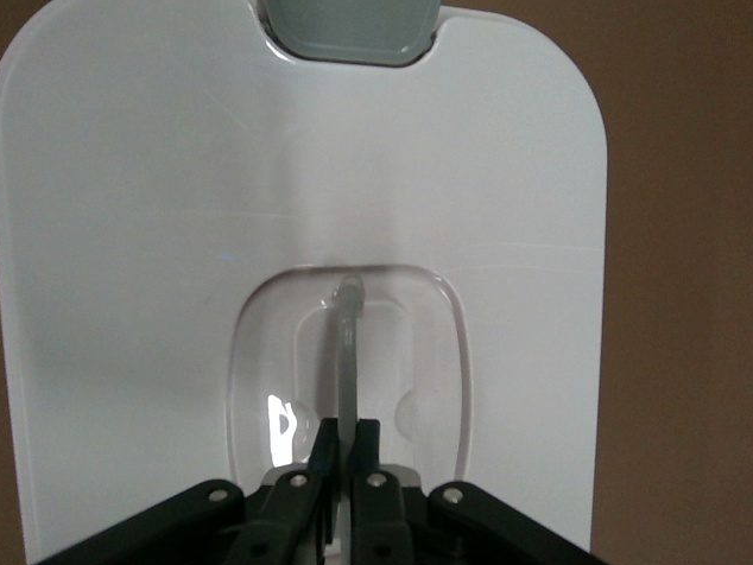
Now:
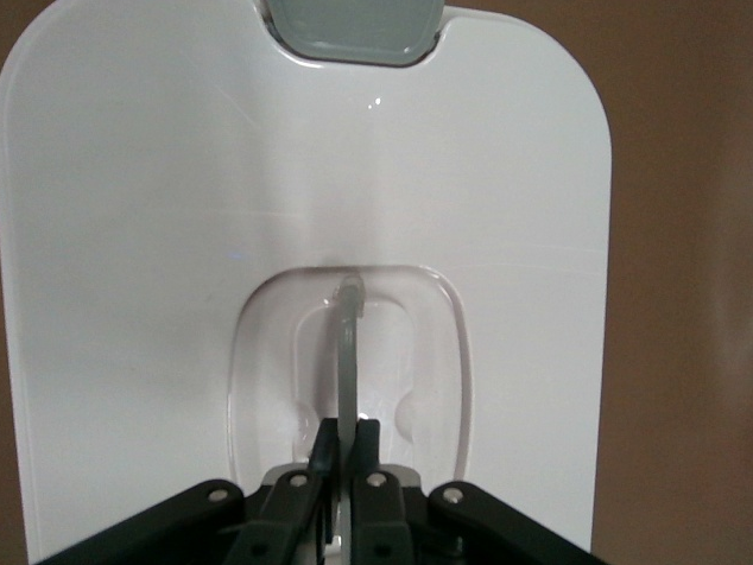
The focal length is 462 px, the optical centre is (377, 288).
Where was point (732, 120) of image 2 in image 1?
out of view
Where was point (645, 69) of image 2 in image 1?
[708, 30]
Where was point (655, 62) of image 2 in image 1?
[719, 22]
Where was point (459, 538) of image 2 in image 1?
on the gripper
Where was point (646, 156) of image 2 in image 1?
[704, 129]
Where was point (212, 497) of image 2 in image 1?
on the gripper
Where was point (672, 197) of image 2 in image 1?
[732, 177]
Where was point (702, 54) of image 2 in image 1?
out of view
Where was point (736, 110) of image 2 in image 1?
out of view
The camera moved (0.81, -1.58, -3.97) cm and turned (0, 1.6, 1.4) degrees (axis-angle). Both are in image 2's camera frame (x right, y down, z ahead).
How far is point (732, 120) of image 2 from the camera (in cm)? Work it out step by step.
In image 1: out of view, so can't triangulate
Depth ≈ 45.5 cm
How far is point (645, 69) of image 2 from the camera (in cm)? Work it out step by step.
In image 1: (708, 30)
Lens distortion: small
Corrected for the turn = (708, 30) rotated by (0, -1.6, -1.4) degrees = (683, 27)
Parallax in y = 27 − 69 = -42 px
Pixels from centre = 27 − 288 = -261 px
Depth = (focal length × move down − pixels from centre × move ahead) ÷ parallax = (462 × (-1.58) − (-261) × (-3.97)) ÷ (-42) = (-729.96 − 1036.17) ÷ (-42) = -1766.13 ÷ (-42) = 42.1 cm
